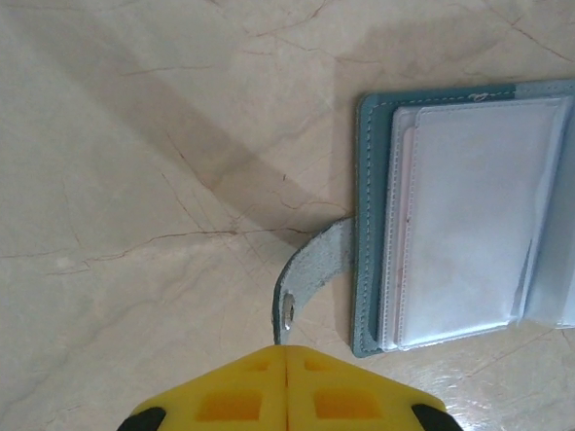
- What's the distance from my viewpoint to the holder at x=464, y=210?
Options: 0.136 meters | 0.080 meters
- 0.136 meters
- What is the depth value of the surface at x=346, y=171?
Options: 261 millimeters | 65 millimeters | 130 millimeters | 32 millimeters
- 130 millimeters
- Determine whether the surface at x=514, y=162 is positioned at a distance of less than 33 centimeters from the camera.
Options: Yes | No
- Yes
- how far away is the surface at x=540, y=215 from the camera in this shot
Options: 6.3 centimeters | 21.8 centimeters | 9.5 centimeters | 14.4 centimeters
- 14.4 centimeters
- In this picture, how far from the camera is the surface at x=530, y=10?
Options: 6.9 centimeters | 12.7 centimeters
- 12.7 centimeters
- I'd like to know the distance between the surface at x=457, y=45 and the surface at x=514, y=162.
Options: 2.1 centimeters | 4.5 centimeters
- 4.5 centimeters
